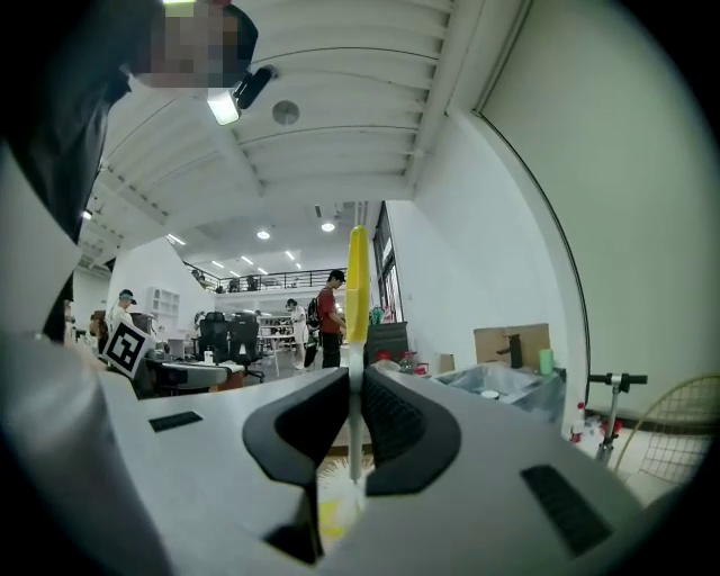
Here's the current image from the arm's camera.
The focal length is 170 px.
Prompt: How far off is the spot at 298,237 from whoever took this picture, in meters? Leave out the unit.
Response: 5.346

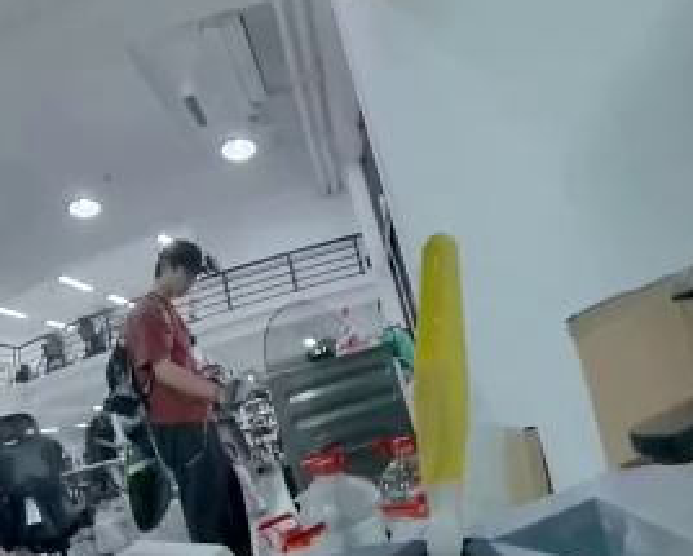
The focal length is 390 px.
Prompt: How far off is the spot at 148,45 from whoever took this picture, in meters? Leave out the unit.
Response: 4.063

